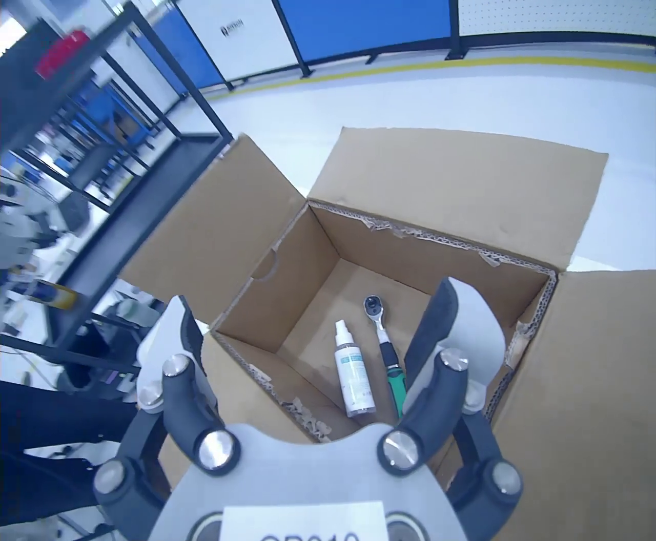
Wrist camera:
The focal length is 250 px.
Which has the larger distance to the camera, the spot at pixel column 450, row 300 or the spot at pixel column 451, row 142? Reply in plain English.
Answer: The more distant is the spot at pixel column 451, row 142.
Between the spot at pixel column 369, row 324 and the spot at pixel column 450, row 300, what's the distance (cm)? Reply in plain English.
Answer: Estimated: 32.4 cm.
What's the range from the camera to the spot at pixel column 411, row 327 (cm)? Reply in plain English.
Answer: The spot at pixel column 411, row 327 sits about 37.2 cm away.
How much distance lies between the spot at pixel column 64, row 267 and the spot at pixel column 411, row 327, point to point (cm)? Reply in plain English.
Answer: Straight line: 91.1 cm.
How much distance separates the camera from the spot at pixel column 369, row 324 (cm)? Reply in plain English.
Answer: It's 40.0 cm away.
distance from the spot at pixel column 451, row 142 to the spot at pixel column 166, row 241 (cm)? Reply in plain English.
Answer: Looks like 34.8 cm.
